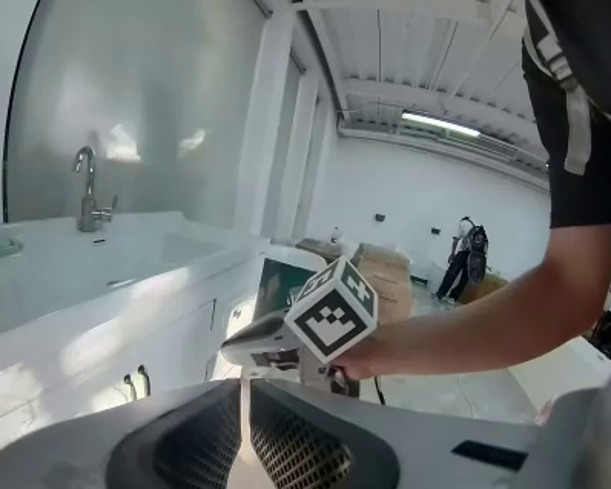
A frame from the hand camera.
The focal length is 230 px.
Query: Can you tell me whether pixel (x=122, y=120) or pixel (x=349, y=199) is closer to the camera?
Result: pixel (x=122, y=120)
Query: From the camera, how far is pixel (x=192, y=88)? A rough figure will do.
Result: around 1.0 m
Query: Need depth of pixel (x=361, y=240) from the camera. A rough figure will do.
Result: around 4.7 m
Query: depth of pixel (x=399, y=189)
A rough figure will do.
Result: around 4.5 m
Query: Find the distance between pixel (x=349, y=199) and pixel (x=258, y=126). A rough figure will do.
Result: around 3.2 m
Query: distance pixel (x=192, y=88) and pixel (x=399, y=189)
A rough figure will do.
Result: around 4.2 m
